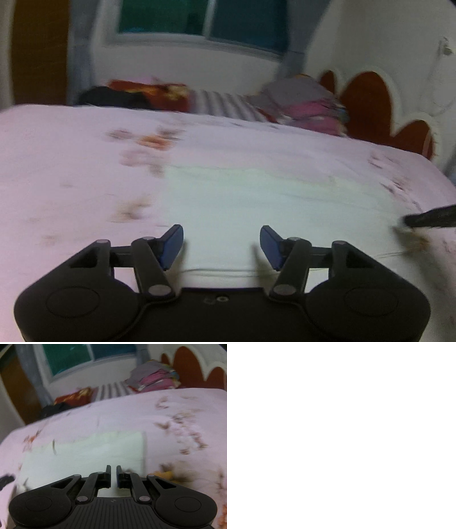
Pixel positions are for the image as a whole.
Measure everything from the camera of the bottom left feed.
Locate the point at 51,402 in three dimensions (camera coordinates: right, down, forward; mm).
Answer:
(-1088, -681, 1510)

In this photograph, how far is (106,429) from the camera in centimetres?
29.4

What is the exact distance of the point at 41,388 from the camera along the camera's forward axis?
1279mm

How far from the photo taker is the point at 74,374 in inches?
53.05

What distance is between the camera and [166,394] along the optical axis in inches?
14.58

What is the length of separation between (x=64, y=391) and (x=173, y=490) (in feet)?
6.245

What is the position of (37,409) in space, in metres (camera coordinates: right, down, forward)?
(-1.461, -0.625, 1.549)

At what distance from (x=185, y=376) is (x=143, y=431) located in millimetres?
1155

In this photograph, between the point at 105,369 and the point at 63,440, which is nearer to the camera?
the point at 63,440

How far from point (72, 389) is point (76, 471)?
170.6 cm

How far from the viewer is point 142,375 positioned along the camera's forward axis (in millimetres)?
1046

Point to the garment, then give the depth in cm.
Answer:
(87,452), 25.0 cm

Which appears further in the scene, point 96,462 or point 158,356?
point 158,356

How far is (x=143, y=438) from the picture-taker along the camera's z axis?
0.793ft

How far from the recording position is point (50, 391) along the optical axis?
1436 mm

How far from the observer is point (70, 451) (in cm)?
26.6

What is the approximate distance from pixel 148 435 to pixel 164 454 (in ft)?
0.217

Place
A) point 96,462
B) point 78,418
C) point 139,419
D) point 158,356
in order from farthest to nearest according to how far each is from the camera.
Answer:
point 158,356, point 78,418, point 139,419, point 96,462
